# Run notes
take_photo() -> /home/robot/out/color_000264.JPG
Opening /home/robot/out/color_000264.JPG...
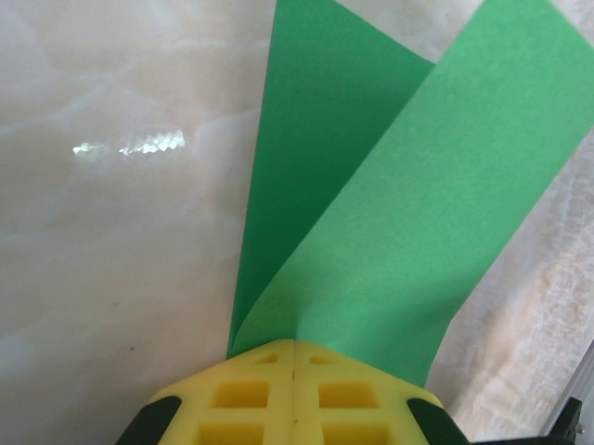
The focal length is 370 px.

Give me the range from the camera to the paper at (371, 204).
around 0.097 metres
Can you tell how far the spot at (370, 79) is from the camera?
around 0.092 metres
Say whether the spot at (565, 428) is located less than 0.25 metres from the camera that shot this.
no
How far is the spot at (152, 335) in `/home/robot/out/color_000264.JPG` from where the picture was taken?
around 0.070 metres
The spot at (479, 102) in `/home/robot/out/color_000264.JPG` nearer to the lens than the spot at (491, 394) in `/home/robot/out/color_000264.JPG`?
yes
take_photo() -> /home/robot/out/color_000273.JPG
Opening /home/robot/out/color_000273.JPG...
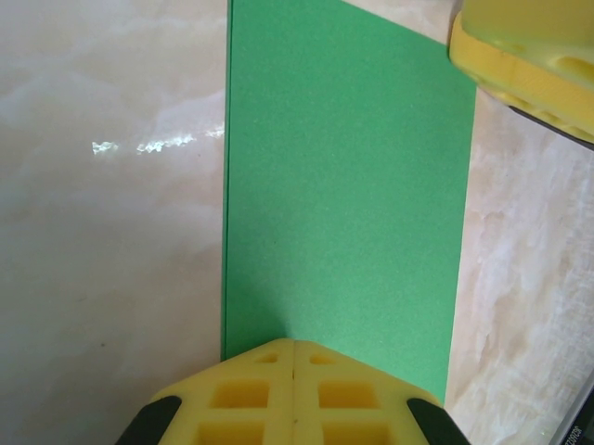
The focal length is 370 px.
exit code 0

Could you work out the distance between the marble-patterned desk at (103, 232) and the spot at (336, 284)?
around 0.062 metres
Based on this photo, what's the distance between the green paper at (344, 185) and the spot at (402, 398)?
around 0.053 metres
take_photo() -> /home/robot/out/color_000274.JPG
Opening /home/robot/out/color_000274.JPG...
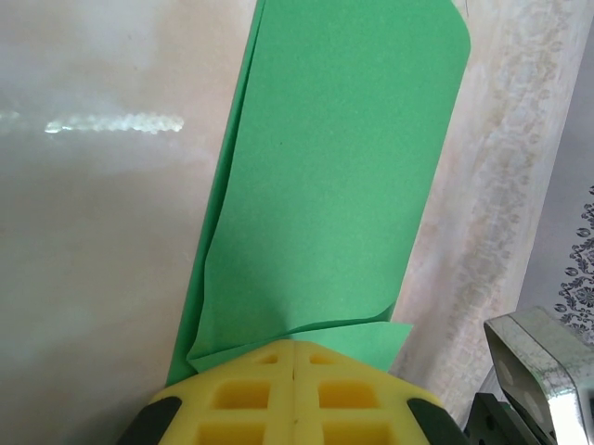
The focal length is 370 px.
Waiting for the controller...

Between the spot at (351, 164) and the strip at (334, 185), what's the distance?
around 0.008 metres
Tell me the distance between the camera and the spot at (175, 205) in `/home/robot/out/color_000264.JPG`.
around 0.068 metres
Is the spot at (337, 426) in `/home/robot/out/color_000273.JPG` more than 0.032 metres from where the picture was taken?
yes
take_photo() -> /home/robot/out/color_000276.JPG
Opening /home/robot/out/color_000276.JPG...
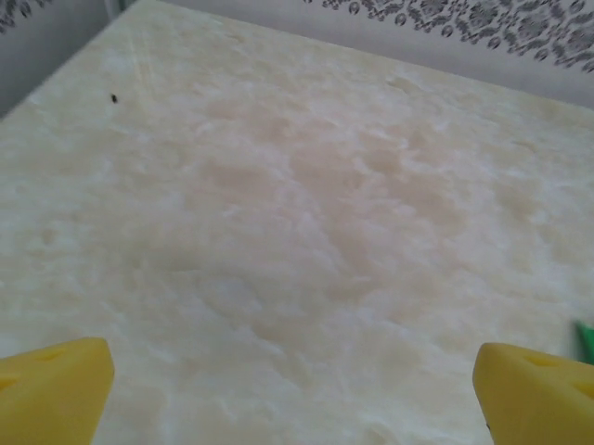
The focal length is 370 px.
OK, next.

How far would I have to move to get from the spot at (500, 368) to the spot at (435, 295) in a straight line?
around 0.210 metres
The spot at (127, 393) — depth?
around 0.217 metres
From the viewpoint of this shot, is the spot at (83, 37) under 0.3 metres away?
no
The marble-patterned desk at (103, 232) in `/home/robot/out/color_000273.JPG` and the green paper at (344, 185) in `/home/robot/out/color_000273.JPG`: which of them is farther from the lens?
the green paper
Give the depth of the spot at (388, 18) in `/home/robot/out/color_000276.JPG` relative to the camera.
around 0.462 metres
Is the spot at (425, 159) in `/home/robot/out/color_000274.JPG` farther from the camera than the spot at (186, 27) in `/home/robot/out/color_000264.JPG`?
yes
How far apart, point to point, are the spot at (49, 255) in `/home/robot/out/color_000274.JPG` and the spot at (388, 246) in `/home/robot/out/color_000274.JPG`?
around 0.096 metres
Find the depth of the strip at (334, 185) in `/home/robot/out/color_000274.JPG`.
around 0.091 metres
